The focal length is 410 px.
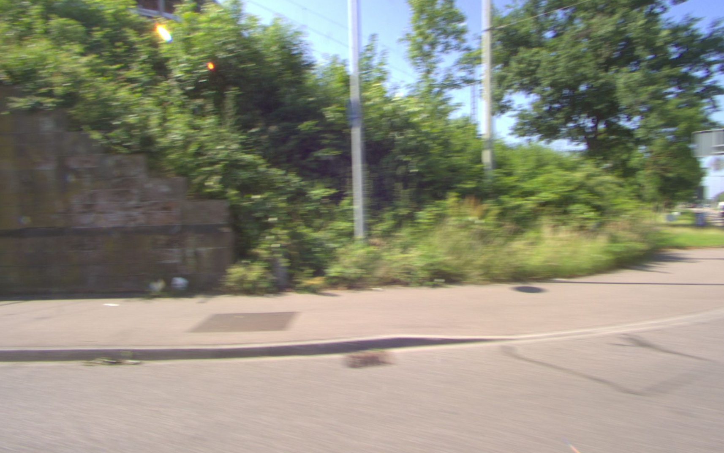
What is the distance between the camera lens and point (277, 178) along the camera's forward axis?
30.2ft

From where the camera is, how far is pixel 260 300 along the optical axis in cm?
715

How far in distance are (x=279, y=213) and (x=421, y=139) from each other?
4.24 metres

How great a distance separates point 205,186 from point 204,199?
1.69ft

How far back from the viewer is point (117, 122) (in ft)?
27.2

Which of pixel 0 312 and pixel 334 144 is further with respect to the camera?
pixel 334 144

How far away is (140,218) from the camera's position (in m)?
7.88

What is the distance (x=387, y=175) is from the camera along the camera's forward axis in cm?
1025

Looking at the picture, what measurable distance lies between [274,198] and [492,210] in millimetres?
5019

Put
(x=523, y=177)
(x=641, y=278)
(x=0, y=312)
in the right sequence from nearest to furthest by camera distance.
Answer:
(x=0, y=312) < (x=641, y=278) < (x=523, y=177)

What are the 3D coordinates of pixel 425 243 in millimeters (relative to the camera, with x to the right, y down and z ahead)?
(1311, 338, 8542)

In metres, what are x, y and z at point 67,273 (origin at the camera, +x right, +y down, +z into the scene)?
(-5.52, 0.85, 7.84)

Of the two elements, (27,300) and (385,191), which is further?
(385,191)

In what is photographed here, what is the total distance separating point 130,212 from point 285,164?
3871 mm

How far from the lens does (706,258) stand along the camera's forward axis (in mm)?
12813

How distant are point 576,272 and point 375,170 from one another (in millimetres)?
5142

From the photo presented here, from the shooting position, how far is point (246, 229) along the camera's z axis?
311 inches

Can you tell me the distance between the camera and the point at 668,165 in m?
28.9

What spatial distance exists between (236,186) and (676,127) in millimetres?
26473

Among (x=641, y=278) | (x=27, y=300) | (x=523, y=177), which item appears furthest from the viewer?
(x=523, y=177)

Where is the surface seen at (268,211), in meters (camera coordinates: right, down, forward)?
(-1.86, -0.29, 8.32)

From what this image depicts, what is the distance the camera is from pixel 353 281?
763 cm

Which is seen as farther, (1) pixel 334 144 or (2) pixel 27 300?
(1) pixel 334 144
